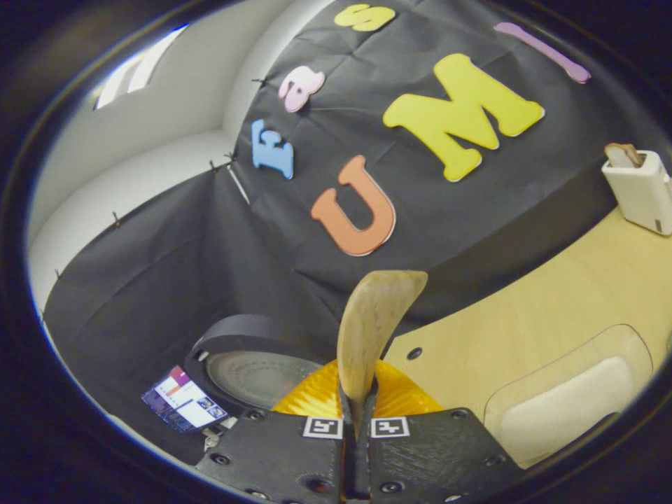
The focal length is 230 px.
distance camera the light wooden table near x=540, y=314 0.329 m.
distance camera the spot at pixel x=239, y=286 0.981 m.
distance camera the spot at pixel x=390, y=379 0.100 m.
